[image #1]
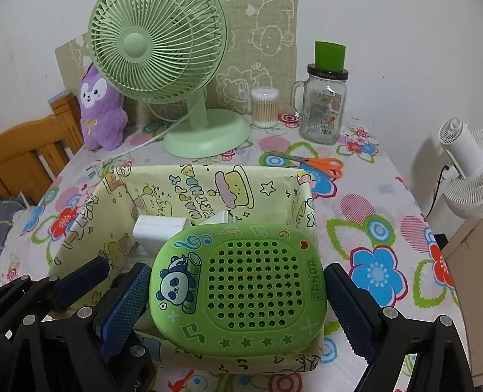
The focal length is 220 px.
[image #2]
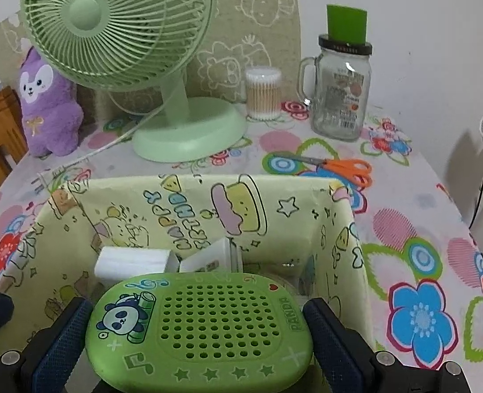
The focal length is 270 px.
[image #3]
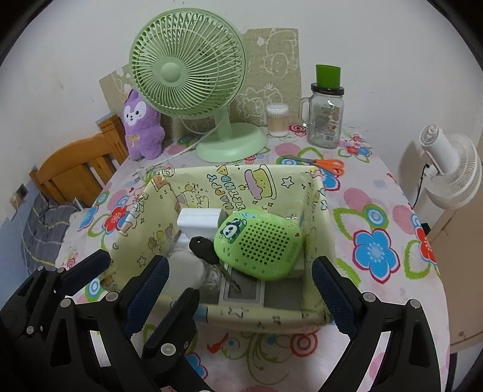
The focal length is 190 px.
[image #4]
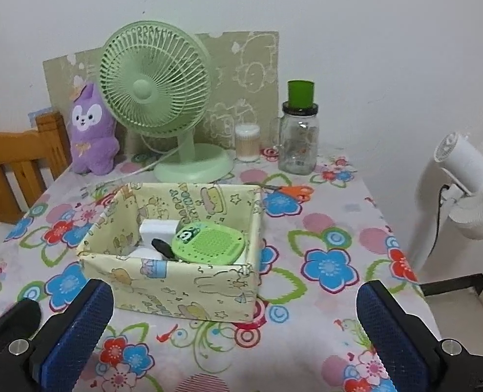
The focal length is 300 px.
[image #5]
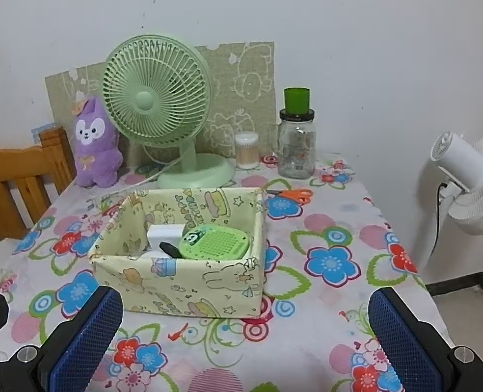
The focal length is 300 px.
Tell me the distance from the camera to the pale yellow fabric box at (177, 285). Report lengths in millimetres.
about 313 millimetres
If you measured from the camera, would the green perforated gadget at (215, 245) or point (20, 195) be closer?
the green perforated gadget at (215, 245)
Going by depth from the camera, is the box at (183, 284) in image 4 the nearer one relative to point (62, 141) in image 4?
yes
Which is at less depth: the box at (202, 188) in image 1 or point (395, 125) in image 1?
the box at (202, 188) in image 1
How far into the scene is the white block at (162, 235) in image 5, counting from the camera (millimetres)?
about 423 millimetres
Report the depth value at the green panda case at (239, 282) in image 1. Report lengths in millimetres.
about 104 millimetres
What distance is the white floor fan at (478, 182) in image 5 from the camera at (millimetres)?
about 594 millimetres
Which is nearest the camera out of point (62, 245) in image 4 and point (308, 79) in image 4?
point (62, 245) in image 4
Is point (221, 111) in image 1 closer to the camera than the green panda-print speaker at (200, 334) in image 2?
no
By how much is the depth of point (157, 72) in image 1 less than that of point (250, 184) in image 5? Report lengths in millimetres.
393 millimetres
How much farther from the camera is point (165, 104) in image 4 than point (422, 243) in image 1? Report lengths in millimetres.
242 millimetres
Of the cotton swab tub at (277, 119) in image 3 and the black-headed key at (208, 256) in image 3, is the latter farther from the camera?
no
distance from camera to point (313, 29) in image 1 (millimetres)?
about 361 millimetres
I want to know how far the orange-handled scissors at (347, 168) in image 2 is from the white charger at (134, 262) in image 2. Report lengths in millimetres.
about 269 millimetres
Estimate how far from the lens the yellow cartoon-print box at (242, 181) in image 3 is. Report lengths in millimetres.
about 211 millimetres
